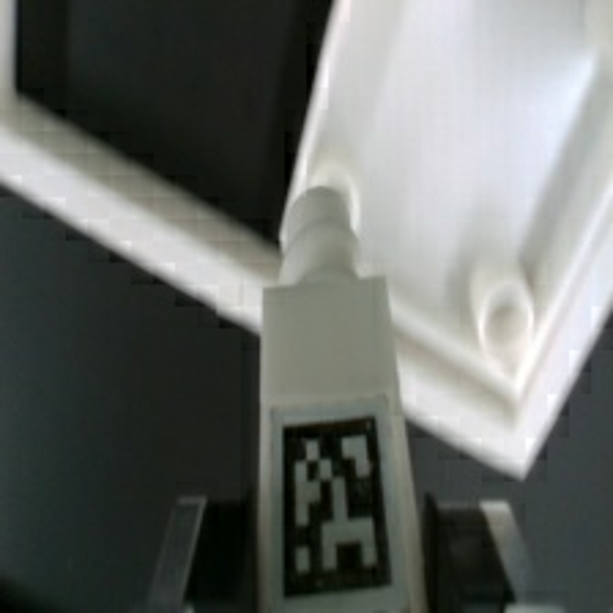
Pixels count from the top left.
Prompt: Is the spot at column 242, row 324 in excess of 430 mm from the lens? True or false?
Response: false

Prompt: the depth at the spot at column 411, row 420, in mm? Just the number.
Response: 327

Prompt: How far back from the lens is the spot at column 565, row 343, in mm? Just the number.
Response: 263

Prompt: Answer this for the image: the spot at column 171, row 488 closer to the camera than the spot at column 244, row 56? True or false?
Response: false

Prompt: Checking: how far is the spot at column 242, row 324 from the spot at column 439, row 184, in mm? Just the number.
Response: 147

